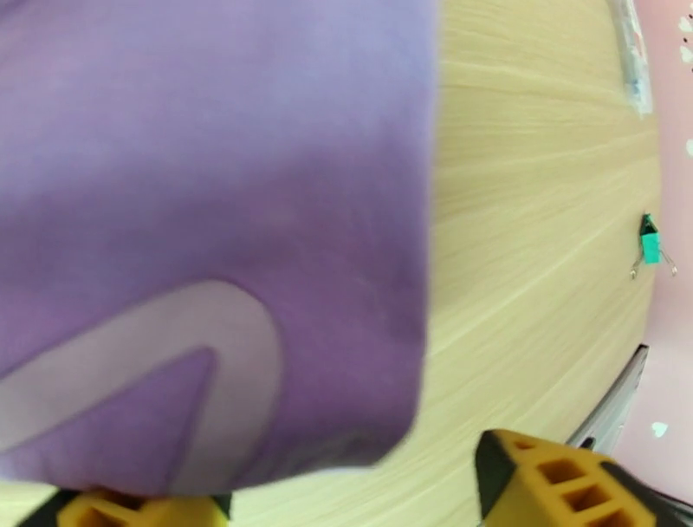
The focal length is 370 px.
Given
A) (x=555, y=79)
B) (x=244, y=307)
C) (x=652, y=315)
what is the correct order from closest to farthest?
(x=244, y=307) < (x=555, y=79) < (x=652, y=315)

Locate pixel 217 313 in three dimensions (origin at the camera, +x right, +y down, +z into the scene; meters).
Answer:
(-0.032, 0.010, 0.083)

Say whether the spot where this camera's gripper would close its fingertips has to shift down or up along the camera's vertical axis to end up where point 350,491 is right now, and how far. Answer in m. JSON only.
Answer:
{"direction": "down", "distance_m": 0.042}

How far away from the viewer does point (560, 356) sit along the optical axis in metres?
0.195

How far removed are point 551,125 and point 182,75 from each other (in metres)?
0.155

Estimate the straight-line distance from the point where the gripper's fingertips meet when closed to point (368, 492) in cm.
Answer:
6.6

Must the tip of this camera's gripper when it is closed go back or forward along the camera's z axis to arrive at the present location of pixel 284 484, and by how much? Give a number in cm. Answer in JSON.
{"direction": "forward", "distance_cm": 2.2}

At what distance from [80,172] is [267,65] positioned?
5.2 centimetres

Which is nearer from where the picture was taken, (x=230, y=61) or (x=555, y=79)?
(x=230, y=61)

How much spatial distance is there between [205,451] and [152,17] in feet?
0.359

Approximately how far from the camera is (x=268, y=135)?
82mm

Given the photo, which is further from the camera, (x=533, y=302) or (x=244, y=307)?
(x=533, y=302)

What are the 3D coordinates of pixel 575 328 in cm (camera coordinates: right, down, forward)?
(14.5, 3.8, 20.0)

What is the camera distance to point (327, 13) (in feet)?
0.270

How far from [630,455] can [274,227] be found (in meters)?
0.722

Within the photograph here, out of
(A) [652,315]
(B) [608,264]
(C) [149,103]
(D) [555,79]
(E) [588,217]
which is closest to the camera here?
(C) [149,103]

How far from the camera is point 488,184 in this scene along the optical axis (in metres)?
0.127

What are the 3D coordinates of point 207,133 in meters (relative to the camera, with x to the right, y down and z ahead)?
(-0.033, -0.032, 0.074)

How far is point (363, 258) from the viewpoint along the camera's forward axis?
0.105 m

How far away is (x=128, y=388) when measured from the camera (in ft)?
0.221

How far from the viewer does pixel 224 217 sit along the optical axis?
0.080m

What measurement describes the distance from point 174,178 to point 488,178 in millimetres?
107

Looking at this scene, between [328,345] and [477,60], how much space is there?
11.3 centimetres

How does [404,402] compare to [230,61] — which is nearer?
[230,61]

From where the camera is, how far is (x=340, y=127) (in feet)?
0.305

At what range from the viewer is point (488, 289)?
0.140 meters

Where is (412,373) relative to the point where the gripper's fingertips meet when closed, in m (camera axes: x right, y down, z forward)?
(0.020, -0.011, 0.038)
